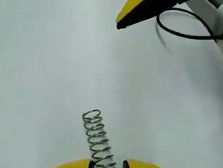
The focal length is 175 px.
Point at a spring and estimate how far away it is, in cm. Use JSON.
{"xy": [98, 142], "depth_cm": 13.2}
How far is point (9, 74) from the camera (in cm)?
16.3
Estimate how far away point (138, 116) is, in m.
0.147
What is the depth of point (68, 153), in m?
0.124
